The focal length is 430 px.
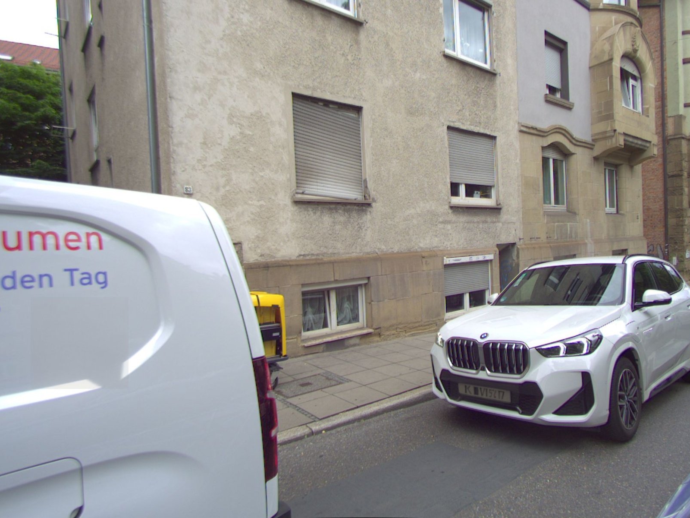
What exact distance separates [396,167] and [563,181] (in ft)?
25.0

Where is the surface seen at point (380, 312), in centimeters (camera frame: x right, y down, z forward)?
(68, 94, 788)

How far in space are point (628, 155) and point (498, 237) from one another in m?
8.87

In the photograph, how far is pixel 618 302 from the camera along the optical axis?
4068 millimetres

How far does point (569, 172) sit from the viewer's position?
42.3 ft

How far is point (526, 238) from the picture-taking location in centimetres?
1105

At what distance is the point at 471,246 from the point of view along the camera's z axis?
957cm

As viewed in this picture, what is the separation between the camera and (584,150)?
513 inches

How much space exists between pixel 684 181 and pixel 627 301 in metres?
20.2

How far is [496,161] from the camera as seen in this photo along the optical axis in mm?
10363

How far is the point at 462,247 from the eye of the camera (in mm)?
9375

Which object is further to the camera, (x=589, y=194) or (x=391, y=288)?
(x=589, y=194)

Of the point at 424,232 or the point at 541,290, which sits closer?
the point at 541,290

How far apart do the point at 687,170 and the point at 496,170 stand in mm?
14900

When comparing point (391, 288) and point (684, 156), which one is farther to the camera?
point (684, 156)

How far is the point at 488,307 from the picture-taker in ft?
15.9

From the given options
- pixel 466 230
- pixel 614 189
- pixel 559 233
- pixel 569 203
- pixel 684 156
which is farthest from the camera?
pixel 684 156

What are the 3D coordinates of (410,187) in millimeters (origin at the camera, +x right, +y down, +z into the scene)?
(1346, -1375, 8478)

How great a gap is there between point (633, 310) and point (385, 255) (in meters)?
4.47

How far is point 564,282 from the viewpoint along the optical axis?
18.9 ft

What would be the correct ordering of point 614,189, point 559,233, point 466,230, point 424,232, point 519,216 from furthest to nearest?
point 614,189 → point 559,233 → point 519,216 → point 466,230 → point 424,232

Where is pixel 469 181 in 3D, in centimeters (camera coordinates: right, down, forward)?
(293, -174, 977)

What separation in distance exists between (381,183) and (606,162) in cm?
1042
